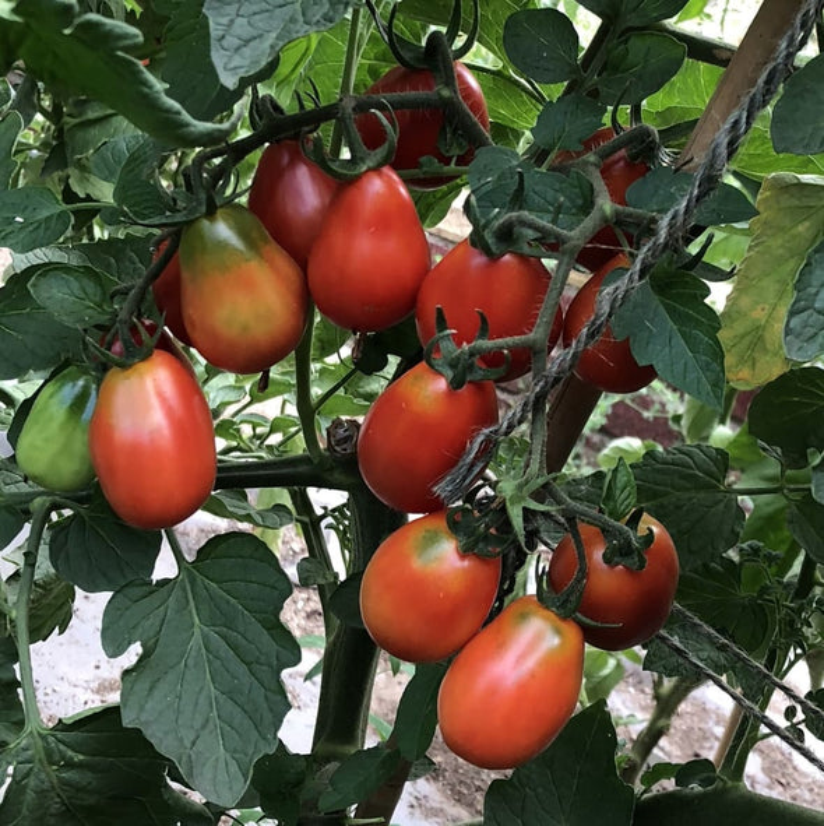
The tomato leaf at 208,661 has a depth from the camera of 0.548 metres.
Taking depth into account, the tomato leaf at 208,661 and the green tomato at 59,432 are 0.102 metres apart.
A straight line from the red tomato at 152,442 to the green stem at 23,611 would be 0.119 metres long.
